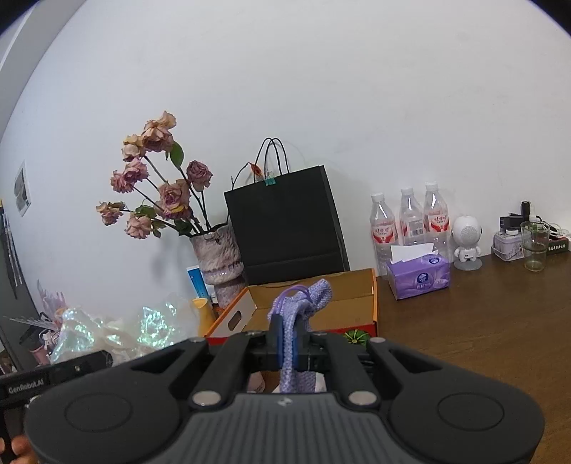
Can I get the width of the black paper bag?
Something like 26.0 centimetres.
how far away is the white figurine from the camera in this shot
Roughly 54.6 centimetres from the viewpoint.
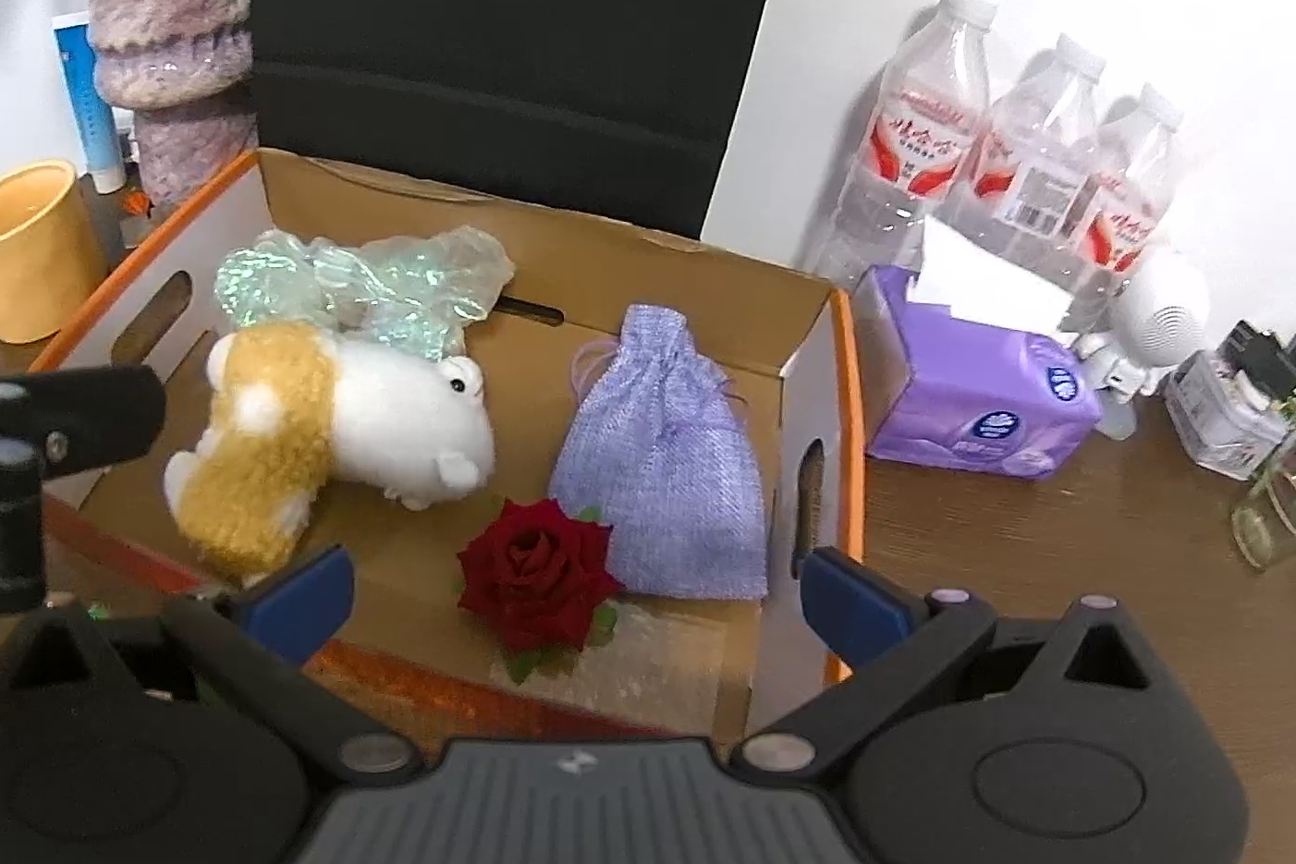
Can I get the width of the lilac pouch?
Something like 8.5 centimetres.
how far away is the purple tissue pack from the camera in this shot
Roughly 30.4 centimetres from the viewpoint.
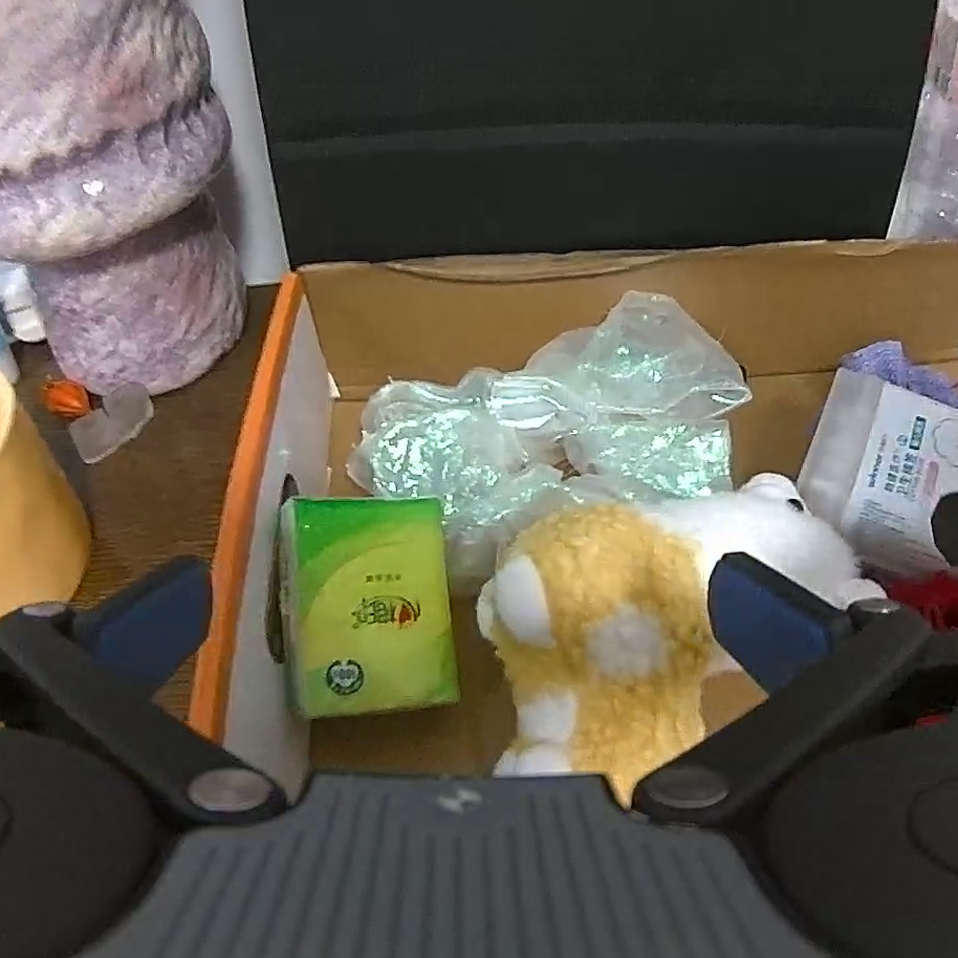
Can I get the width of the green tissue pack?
Something like 5.1 centimetres.
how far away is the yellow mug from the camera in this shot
Roughly 24.8 centimetres from the viewpoint.
